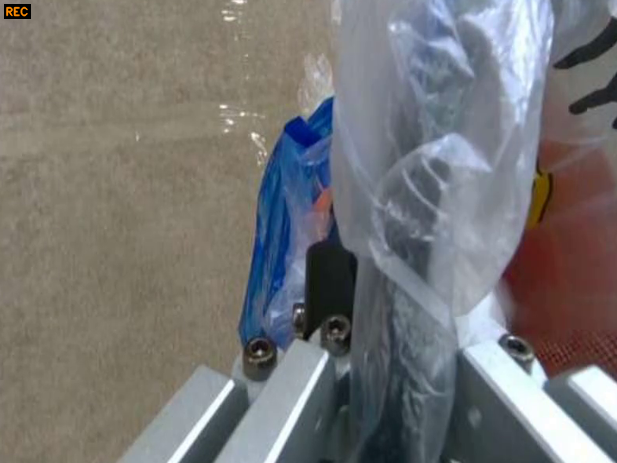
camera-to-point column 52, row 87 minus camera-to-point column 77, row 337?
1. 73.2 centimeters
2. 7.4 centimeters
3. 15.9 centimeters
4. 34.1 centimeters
2
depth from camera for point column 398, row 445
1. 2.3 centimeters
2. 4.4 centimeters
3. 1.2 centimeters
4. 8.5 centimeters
4
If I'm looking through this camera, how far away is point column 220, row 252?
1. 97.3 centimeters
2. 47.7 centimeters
2
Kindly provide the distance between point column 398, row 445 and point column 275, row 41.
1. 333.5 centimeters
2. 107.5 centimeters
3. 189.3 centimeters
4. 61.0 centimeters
4
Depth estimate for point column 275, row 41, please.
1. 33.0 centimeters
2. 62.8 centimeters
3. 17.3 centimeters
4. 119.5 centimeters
2
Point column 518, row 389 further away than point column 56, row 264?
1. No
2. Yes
1
